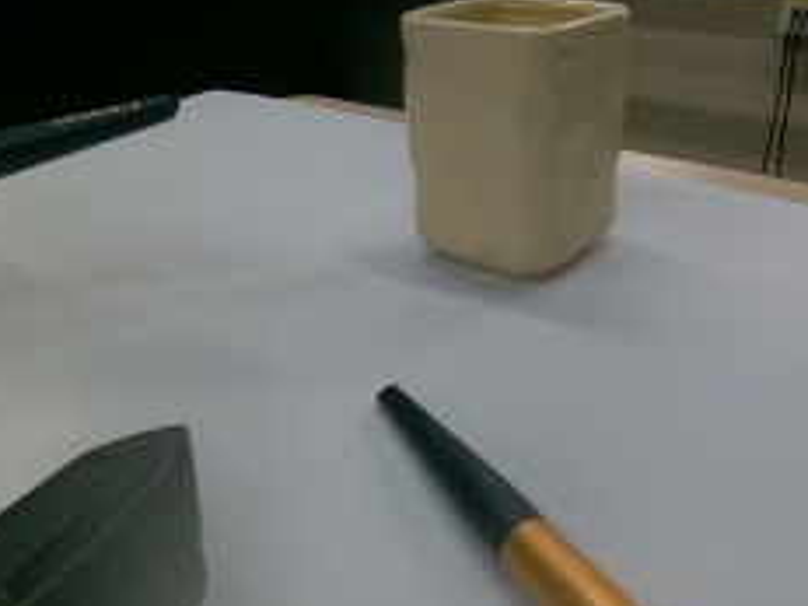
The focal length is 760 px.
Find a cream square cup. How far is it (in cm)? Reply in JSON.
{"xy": [515, 61], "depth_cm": 29.5}
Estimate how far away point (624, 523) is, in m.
0.222
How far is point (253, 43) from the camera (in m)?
1.152
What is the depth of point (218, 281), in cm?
35.9
